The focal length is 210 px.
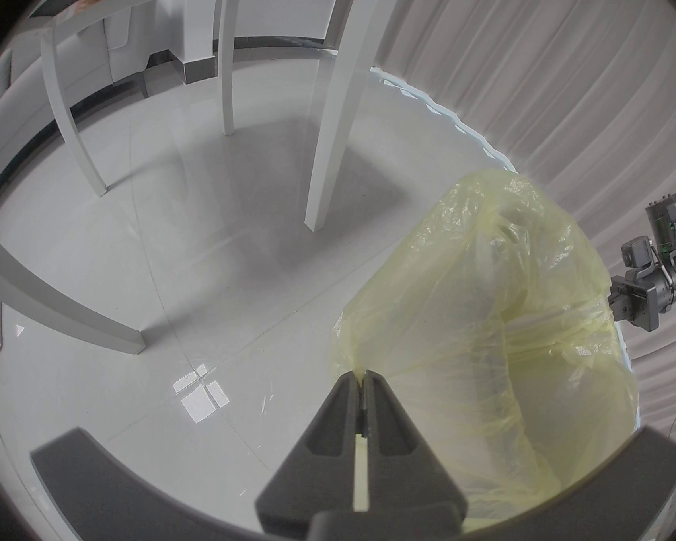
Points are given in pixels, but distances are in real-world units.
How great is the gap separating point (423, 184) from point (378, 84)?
1010 mm

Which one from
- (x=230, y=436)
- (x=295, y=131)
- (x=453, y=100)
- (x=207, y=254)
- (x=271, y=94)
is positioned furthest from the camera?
(x=453, y=100)

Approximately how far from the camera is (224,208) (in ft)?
1.12

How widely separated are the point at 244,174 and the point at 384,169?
1.111 feet

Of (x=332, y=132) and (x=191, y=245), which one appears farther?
(x=191, y=245)

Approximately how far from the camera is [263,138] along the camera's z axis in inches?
17.85

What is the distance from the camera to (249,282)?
0.965ft

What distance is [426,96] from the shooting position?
0.99m

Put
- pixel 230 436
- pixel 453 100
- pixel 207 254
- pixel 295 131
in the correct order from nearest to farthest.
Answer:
pixel 230 436
pixel 207 254
pixel 295 131
pixel 453 100

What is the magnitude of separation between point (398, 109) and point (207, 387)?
1156 mm

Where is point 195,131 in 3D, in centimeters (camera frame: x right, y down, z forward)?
(-38.6, -36.4, 42.2)

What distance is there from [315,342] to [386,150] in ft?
1.83

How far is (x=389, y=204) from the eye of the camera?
0.44 m

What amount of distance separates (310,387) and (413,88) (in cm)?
162.9

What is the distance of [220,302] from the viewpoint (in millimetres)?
272

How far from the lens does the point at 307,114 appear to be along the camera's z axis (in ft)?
1.83

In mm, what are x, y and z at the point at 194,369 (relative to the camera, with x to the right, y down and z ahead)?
(-188, 127, 224)

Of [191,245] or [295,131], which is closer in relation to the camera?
[191,245]

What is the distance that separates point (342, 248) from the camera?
35.5cm

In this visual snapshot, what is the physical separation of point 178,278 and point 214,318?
90 millimetres

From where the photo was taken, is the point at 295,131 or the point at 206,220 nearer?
the point at 206,220

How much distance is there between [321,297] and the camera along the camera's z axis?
0.31 meters

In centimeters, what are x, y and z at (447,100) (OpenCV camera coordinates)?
(64.5, -103.7, 91.8)
